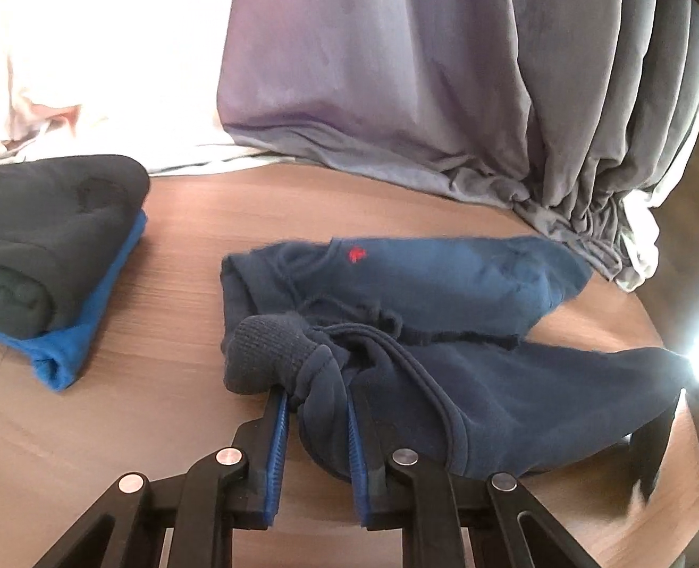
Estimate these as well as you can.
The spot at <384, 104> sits 38.7 cm from the camera.
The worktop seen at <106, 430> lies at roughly 15.9 cm from the camera.
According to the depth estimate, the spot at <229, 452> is 7.3 cm from the camera.
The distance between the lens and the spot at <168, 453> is 16.4 cm.
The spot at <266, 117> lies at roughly 40.8 cm from the camera.
